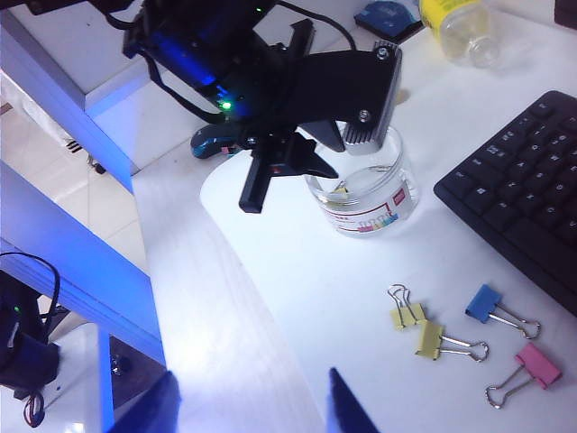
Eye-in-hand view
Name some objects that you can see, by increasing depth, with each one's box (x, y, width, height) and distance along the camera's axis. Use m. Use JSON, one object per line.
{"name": "pink binder clip", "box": [485, 343, 77, 66], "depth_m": 0.272}
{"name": "blue binder clip", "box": [465, 284, 76, 55], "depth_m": 0.314}
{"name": "yellow binder clip", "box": [416, 320, 73, 43], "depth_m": 0.316}
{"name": "yellow binder clip", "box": [387, 284, 39, 45], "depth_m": 0.338}
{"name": "black keyboard", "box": [434, 91, 143, 225], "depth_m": 0.341}
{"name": "clear plastic jar", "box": [305, 126, 113, 110], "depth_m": 0.354}
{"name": "clear plastic bottle", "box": [420, 0, 79, 68], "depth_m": 0.473}

